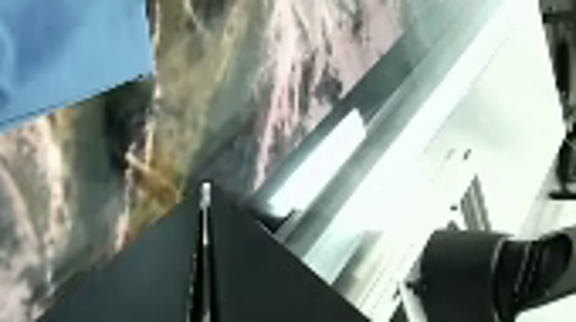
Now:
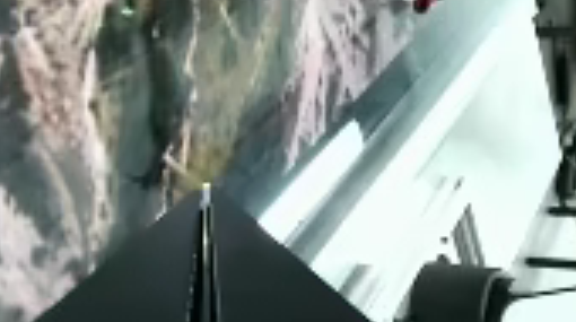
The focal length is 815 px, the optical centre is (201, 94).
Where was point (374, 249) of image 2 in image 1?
[386, 215]
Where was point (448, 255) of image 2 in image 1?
[457, 222]
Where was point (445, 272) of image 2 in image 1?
[455, 238]
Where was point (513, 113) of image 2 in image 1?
[518, 89]
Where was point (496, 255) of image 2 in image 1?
[502, 226]
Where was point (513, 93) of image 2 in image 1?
[518, 69]
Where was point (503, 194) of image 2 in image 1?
[508, 168]
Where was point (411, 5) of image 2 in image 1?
out of view
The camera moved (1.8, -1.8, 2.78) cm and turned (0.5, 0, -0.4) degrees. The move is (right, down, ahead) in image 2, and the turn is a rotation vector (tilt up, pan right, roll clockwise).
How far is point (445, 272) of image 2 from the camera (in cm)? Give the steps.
Same point in image 1: (455, 238)
Lens distortion: small
Without the rotation = (455, 238) rotated by (-0.5, 0, 0.4) degrees = (454, 247)
Parallax in y = 247 - 272 = -25 px
Pixels from centre = 247 - 94 = 153 px
Depth = (focal length × move down - pixels from centre × move ahead) / parallax = (815 × (-1.8) - 153 × 2.78) / (-25) = (-1467 - 425.34) / (-25) = -1892.34 / (-25) = 75.7 cm
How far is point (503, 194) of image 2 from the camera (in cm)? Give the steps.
Same point in image 1: (508, 168)
Lens distortion: small
Without the rotation = (508, 168) rotated by (-0.5, 0, 0.4) degrees = (508, 177)
Parallax in y = 177 - 194 = -17 px
Pixels from centre = 177 - 94 = 83 px
Depth = (focal length × move down - pixels from centre × move ahead) / parallax = (815 × (-1.8) - 83 × 2.78) / (-17) = (-1467 - 230.74) / (-17) = -1697.74 / (-17) = 99.9 cm
